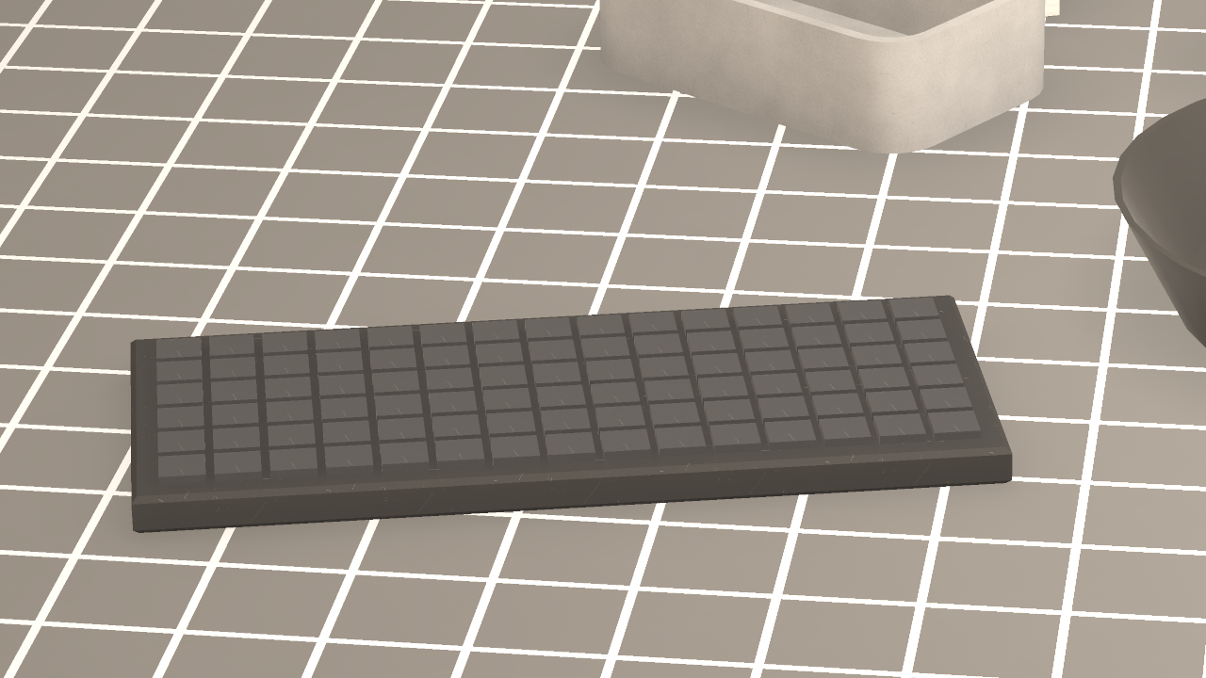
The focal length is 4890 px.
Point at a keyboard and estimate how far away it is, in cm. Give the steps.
Location: (558, 413)
Endpoints: (131, 436), (987, 387)
Span in pixels = √((987 - 131)² + (436 - 387)²) = 857 px
Actual span ≈ 30.0 cm
Depth = focal length · actual span / span in pixels = 4890 · 30.0 / 857 = 171.2 cm
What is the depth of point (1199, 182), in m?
1.86
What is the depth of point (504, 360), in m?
1.74
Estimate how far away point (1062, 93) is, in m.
2.00
